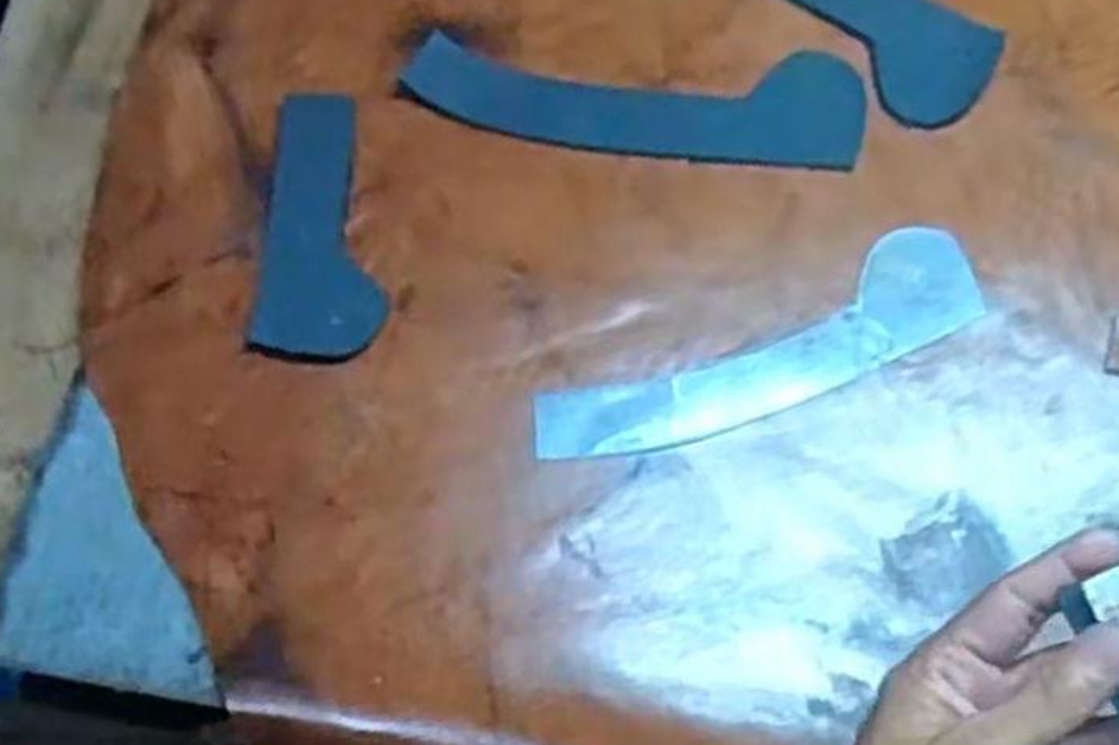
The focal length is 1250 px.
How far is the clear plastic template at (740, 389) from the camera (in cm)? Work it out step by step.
Opposite edges: (542, 457), (968, 260)
True span ≈ 20.1 cm
Apparent span = √((968 - 542)² + (457 - 260)²) = 469 px
Distance from the camera = focal length × true span / apparent span = 1250 × 20.1 / 469 = 53.6 cm
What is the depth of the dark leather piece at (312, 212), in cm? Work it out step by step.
Opposite edges: (347, 96), (308, 361)
True span ≈ 11.8 cm
Apparent span = √((347 - 308)² + (361 - 96)²) = 268 px
Distance from the camera = focal length × true span / apparent span = 1250 × 11.8 / 268 = 55.0 cm
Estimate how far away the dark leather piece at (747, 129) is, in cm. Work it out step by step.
Opposite edges: (399, 88), (865, 114)
True span ≈ 21.2 cm
Apparent span = √((865 - 399)² + (114 - 88)²) = 467 px
Distance from the camera = focal length × true span / apparent span = 1250 × 21.2 / 467 = 56.7 cm
